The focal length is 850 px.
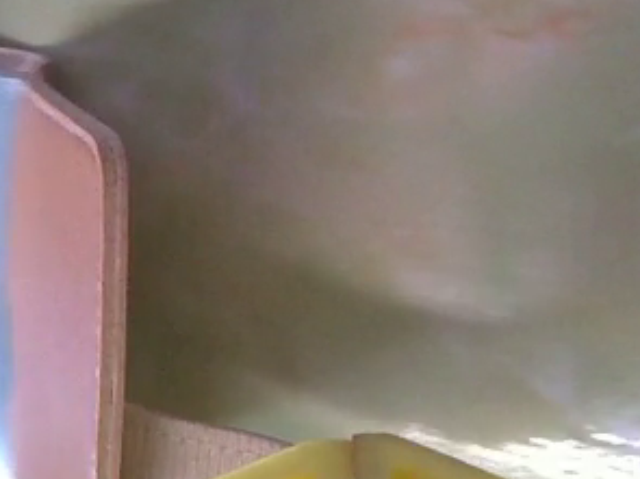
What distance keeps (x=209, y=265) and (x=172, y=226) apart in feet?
0.036

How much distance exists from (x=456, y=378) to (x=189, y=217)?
0.188 feet

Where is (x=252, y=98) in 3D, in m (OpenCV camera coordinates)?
(-0.011, -0.024, 0.143)

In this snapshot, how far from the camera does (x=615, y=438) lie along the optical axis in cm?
11.8

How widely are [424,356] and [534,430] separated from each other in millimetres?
20

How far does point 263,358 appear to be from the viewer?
15.2 cm

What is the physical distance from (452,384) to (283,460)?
50 mm

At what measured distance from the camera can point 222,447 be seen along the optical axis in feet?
0.525

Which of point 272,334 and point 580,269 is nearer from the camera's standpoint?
point 580,269

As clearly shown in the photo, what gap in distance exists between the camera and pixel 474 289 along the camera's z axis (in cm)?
12.6

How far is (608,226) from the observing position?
0.369 ft

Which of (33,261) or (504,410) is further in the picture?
(33,261)

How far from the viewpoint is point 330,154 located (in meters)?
0.136

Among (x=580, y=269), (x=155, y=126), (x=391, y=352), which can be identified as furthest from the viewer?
(x=155, y=126)

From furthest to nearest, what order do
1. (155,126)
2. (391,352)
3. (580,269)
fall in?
(155,126) > (391,352) > (580,269)

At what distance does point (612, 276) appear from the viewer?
114 millimetres

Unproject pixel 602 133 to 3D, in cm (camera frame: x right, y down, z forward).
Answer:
(3.7, -1.4, 11.0)

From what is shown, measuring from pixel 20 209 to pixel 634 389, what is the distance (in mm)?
121

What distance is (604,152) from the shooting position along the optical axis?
111mm

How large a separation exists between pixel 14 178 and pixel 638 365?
12.5 centimetres

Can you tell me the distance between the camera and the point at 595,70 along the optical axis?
0.358 feet

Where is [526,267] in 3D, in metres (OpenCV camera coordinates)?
(0.029, 0.004, 0.120)

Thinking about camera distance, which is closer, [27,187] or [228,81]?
[228,81]
